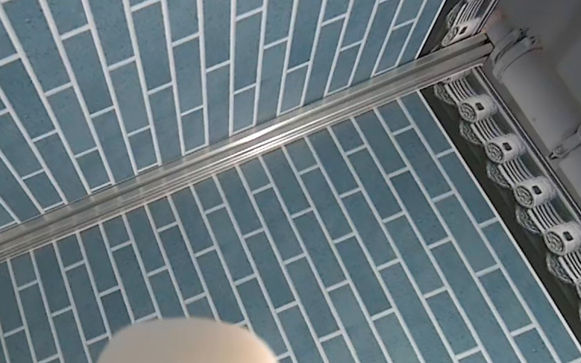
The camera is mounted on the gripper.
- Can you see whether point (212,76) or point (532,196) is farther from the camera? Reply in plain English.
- Comparing how far point (212,76) and point (532,196) are from the camera, the farther is point (532,196).
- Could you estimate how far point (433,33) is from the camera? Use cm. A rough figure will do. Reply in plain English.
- The estimated depth of point (433,33) from the camera is 92 centimeters.
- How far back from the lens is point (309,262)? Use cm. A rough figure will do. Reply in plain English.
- Along the camera's viewing axis, point (309,262) is 79 centimeters out.
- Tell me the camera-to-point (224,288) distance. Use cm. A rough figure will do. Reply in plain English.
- Measured from the camera, point (224,288) is 75 centimeters away.
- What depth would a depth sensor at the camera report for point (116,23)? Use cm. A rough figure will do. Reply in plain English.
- In this image, the depth of point (116,23) is roughly 57 centimeters.
